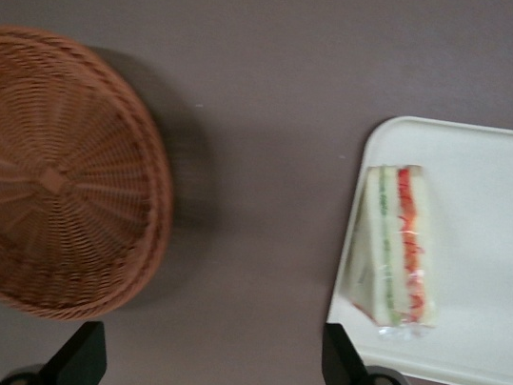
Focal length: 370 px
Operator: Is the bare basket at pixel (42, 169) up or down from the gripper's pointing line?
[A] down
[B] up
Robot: B
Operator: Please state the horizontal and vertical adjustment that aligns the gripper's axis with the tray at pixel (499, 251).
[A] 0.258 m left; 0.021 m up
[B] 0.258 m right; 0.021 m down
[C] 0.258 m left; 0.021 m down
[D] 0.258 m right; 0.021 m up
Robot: B
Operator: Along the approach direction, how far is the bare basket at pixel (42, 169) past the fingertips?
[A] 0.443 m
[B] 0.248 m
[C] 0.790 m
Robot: B
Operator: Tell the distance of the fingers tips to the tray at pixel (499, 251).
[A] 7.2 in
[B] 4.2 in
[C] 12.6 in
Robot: C
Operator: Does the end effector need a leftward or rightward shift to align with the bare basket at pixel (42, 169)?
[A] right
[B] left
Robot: B
